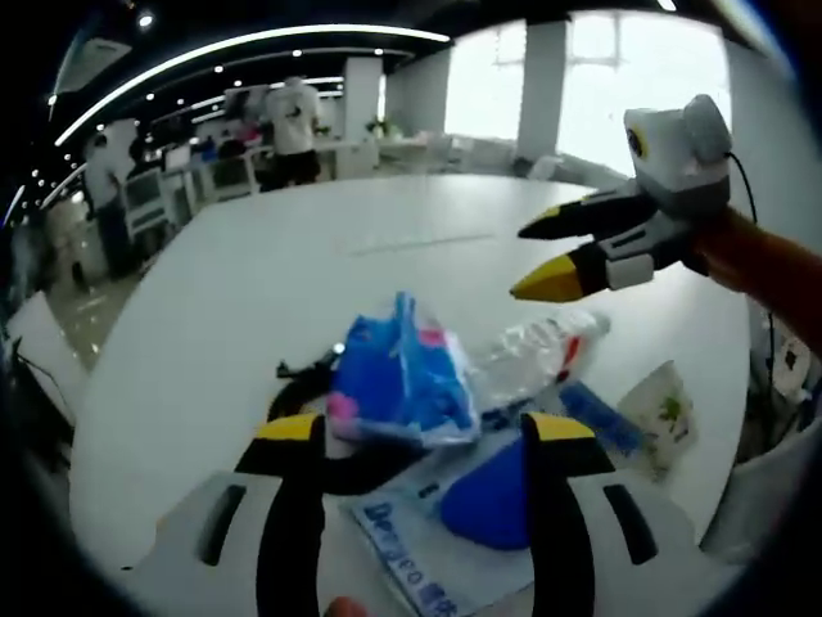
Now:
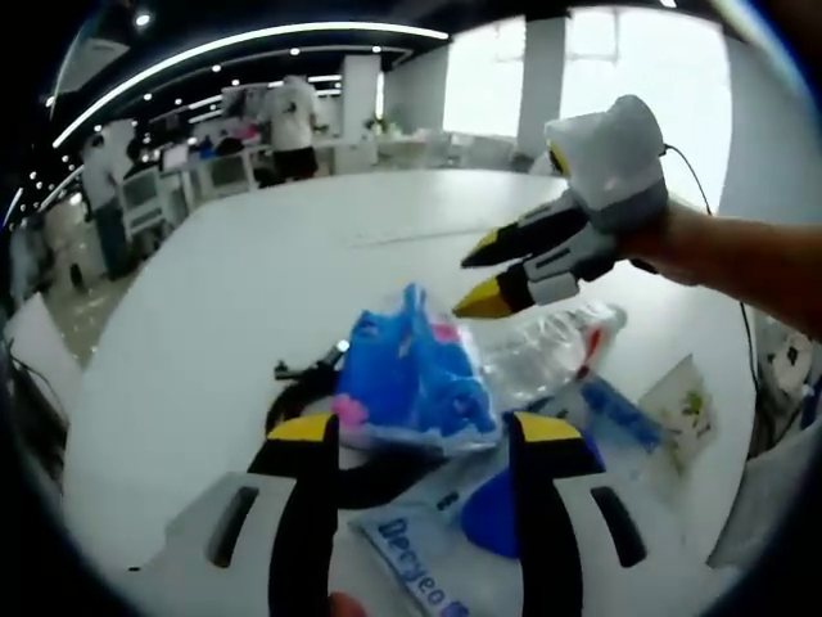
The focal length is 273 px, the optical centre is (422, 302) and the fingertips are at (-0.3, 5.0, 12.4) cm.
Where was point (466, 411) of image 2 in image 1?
[447, 409]
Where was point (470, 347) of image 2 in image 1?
[456, 351]
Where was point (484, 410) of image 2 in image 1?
[464, 409]
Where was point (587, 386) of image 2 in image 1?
[566, 389]
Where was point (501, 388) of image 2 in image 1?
[482, 389]
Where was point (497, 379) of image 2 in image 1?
[479, 381]
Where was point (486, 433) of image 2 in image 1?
[464, 429]
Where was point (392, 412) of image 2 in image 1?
[380, 408]
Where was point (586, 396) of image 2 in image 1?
[564, 399]
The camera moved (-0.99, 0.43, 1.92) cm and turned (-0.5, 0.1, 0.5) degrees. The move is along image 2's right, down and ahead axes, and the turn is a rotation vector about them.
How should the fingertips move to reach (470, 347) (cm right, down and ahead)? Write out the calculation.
In image 1: (456, 351)
Lens distortion: small
With the camera's turn undone = (456, 351) rotated by (0.5, -0.1, -0.5) degrees = (456, 348)
Disparity in x = 456 - 470 = -14 px
Pixels from centre = 456 - 422 = 34 px
Depth = (focal length * move right - pixels from centre * move ahead) / disparity = (273 * (-0.99) - 34 * 1.92) / (-14) = (-270.27 - 65.28) / (-14) = -335.55 / (-14) = 24.0 cm
Right of the camera ~ 4.3 cm
Down from the camera ~ 4.1 cm
From the fingertips = (right, down, depth) - fingertips = (4.3, 4.1, 24.0) - (-0.3, 5.0, 12.4) = (4.6, -0.9, 11.6) cm
Between the fingers? no
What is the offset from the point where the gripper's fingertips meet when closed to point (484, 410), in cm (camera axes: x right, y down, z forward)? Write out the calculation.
In image 1: (464, 409)
Lens distortion: too large to triangulate
Depth by eye ~ 15.8 cm
Right of the camera ~ 3.9 cm
Down from the camera ~ 6.8 cm
From the fingertips = (right, down, depth) - fingertips = (3.9, 6.8, 15.8) - (-0.3, 5.0, 12.4) = (4.2, 1.8, 3.4) cm
Between the fingers? no
